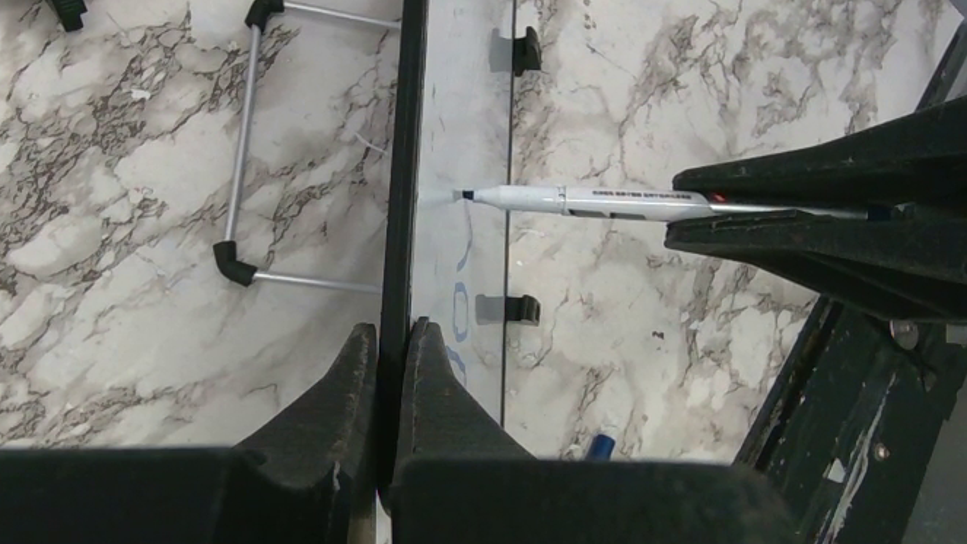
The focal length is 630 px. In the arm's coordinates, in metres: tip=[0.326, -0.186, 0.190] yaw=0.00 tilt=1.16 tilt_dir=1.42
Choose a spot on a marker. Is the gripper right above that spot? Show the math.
Marker: pixel (604, 203)
Where the gripper would land: (288, 383)
Gap right in the image ≈ 0.073 m
Gap up in the image ≈ 0.047 m
Image right, in the arm's axes = (cos(yaw), sin(yaw)) = (cos(0.00), sin(0.00)) = (1.000, 0.000)
Image up, in the arm's axes = (-sin(yaw), cos(yaw)) = (0.000, 1.000)
Move = gap right * image right + gap up * image up = 0.073 * (1.000, 0.000) + 0.047 * (0.000, 1.000) = (0.073, 0.047) m
Target = tip + move = (0.326, -0.186) + (0.073, 0.047) = (0.399, -0.139) m
Length of the move = sqrt(0.073^2 + 0.047^2) = 0.087 m
Lined up (within 0.02 m)? 0.087 >= 0.02, so no
